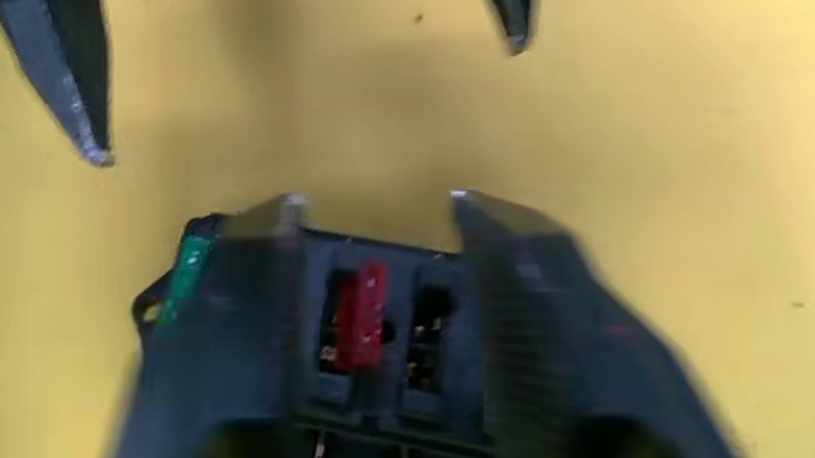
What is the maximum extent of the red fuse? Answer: Roughly 0.8 inches.
